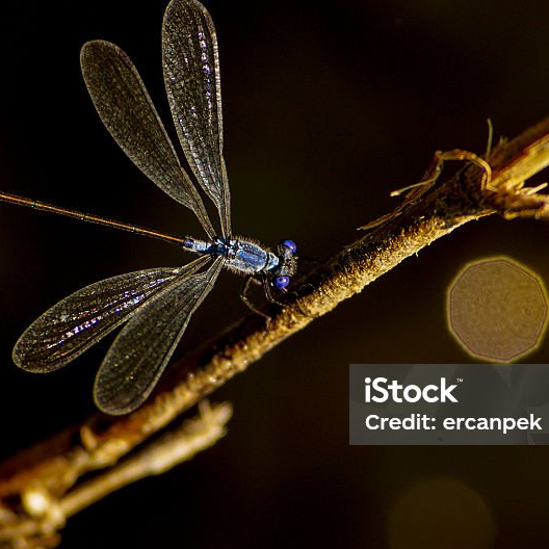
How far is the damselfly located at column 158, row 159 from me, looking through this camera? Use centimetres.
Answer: 7.2
